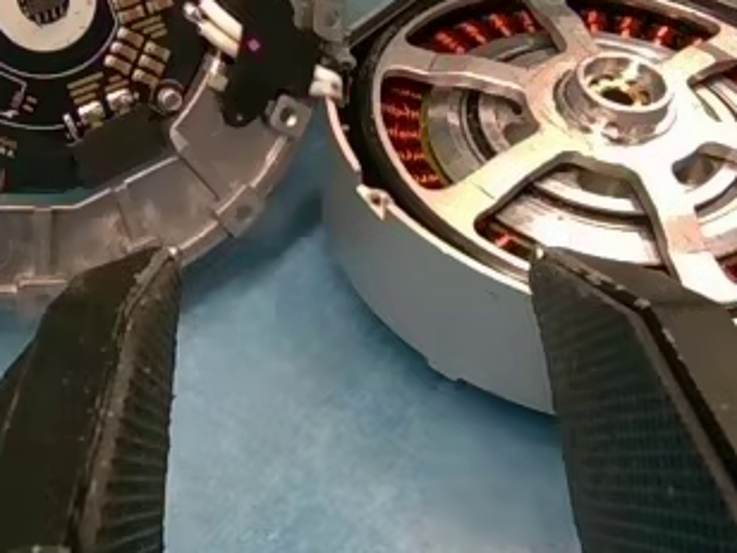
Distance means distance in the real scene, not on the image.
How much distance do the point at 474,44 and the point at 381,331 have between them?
2.25 inches

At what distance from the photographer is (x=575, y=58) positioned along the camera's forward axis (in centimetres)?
17.0

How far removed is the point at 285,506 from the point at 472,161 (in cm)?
6.3

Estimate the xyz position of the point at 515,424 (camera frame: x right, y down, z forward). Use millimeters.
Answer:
(24, 25, 160)

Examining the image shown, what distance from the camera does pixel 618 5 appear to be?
0.186 metres

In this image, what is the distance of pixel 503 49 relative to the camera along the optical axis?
0.176 metres

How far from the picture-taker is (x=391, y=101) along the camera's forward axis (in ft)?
0.540

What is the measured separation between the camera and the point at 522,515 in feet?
0.495

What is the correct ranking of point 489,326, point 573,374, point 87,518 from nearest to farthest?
point 87,518 < point 573,374 < point 489,326

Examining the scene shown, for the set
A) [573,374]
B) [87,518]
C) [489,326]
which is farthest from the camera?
[489,326]

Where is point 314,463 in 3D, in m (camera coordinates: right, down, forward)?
(-0.009, 0.030, 0.152)

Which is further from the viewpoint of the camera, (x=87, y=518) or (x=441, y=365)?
(x=441, y=365)

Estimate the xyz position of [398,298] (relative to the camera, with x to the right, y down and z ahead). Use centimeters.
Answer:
(0.4, 0.4, 15.3)

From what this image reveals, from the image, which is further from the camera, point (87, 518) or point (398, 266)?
point (398, 266)

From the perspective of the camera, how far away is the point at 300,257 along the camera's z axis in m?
0.177

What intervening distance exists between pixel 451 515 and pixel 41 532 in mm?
97

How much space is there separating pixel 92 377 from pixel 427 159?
0.093 m

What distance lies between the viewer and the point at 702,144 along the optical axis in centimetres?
16.0

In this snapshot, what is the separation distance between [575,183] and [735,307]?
0.105ft

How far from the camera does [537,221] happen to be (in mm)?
152

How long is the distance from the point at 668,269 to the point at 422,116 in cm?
4.8

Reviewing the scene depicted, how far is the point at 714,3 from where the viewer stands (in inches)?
7.31

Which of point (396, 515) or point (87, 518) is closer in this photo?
point (87, 518)
